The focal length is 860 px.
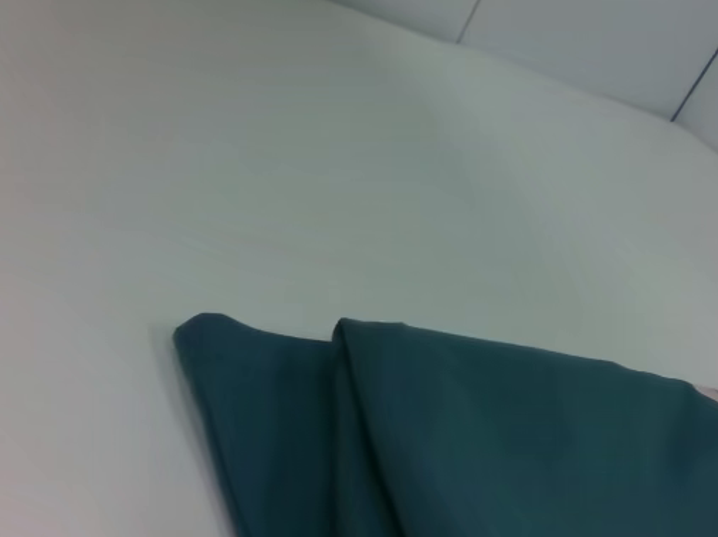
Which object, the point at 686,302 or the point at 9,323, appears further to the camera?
the point at 686,302

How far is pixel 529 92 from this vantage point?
40.61 inches

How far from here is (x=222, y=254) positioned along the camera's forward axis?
1.325 feet

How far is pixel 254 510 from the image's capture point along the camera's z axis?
0.906 ft

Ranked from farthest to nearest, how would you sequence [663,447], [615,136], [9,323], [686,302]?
[615,136] > [686,302] > [663,447] > [9,323]

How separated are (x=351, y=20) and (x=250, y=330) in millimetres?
658

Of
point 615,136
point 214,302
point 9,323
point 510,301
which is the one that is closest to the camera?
point 9,323

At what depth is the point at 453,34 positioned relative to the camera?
42.00 inches

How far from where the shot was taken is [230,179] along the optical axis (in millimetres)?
478

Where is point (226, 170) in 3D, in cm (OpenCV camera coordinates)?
(-7.5, -5.5, 48.4)

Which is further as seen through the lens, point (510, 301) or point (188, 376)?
point (510, 301)

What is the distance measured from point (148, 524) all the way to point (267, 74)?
470 millimetres

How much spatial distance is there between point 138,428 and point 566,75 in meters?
1.00

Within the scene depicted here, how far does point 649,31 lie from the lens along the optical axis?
1.18 meters

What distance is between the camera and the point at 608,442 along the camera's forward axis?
0.40m

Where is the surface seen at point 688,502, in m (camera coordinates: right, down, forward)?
(0.147, 0.105, 0.394)

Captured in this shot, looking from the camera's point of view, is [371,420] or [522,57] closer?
[371,420]

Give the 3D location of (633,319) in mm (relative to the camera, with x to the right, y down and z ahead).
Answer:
(174, 33, 560)

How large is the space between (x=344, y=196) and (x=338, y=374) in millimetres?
197

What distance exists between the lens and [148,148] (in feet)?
1.53

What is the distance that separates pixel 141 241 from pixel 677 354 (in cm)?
33.8

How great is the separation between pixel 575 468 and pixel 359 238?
17.7 centimetres

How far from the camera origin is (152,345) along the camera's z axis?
32.4cm
